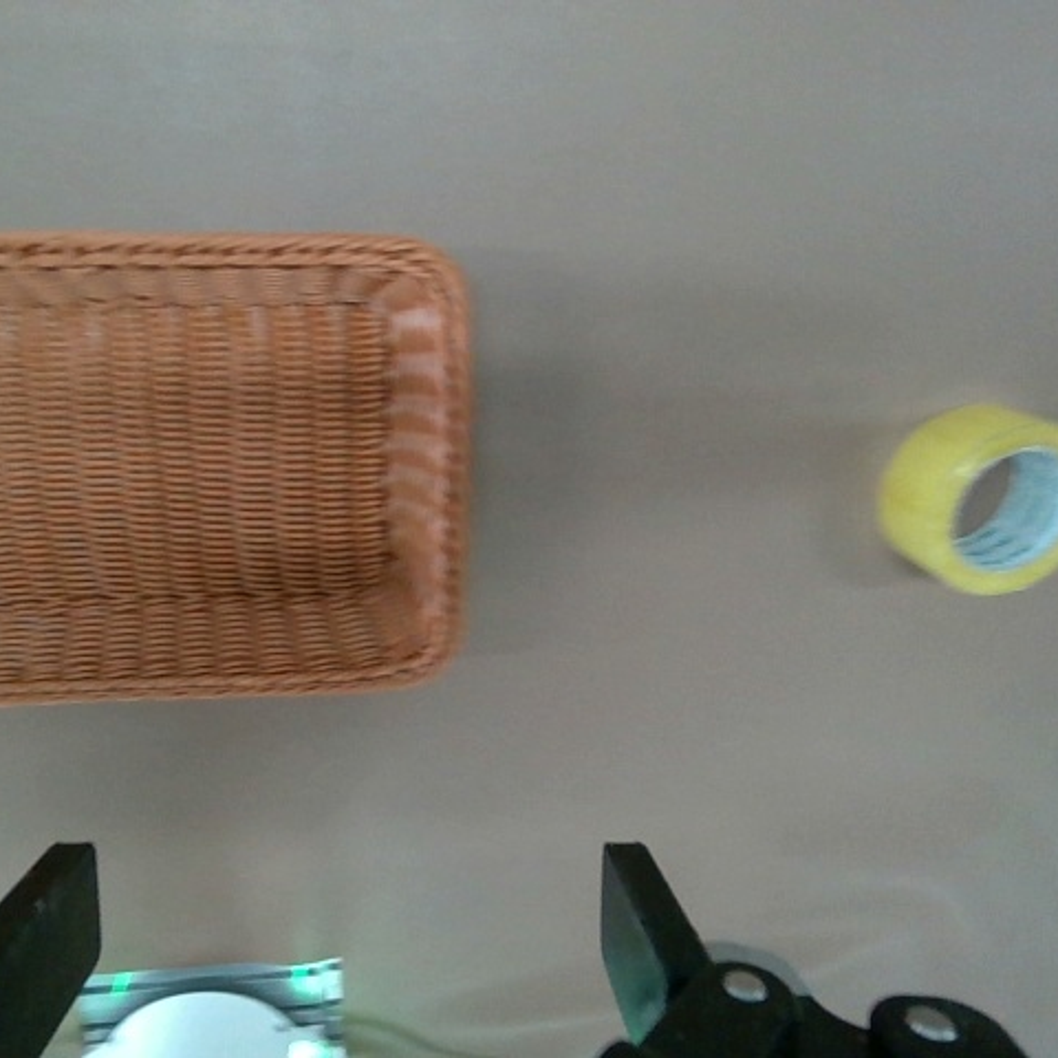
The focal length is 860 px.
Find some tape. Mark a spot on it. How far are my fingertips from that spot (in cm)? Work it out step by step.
Where the fingertips would meet: at (352, 861), depth: about 16.4 cm
Tape: at (1048, 512), depth: about 53.3 cm
Ahead = object depth - fingertip depth = 53.3 - 16.4 = 36.9 cm
Right of the fingertips: about 41.5 cm
Down from the fingertips: about -7.9 cm
Distance = sqrt(ahead^2 + right^2 + down^2) = sqrt(36.9^2 + 41.5^2 + (-7.9)^2) = 56.1 cm
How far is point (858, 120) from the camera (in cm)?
45.4
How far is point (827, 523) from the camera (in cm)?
54.4
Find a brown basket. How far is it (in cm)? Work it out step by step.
Pixel: (73, 468)
Opposite edges: (90, 234), (90, 697)
Size in the image = 697 - 234 = 463 px
Real size: about 24.0 cm
Depth = focal length * real size / size in the image = 860 * 24.0 / 463 = 44.6 cm
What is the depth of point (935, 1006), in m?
0.096
